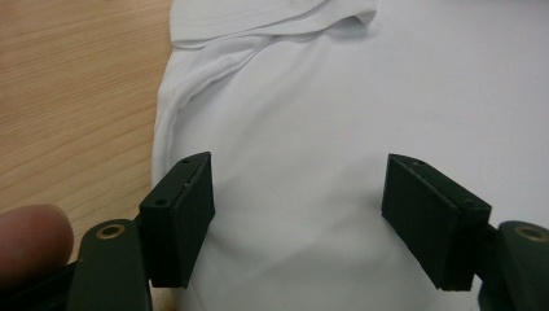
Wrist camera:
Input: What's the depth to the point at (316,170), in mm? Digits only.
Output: 101
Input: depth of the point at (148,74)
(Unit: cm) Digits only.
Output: 14.1
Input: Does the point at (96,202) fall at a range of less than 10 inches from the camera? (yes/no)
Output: Yes
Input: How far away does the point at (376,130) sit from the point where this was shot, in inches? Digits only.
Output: 4.5
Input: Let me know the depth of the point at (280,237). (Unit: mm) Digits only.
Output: 87
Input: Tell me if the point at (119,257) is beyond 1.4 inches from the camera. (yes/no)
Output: Yes
